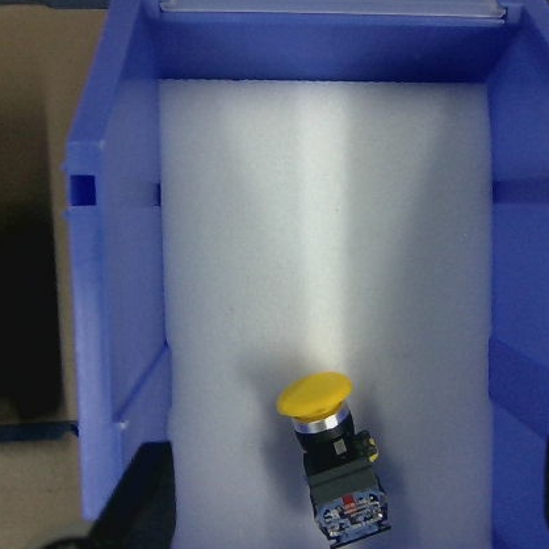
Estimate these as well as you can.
In this image, is the yellow-capped button less than 98 millimetres from the tips of the fingers? True or false? False.
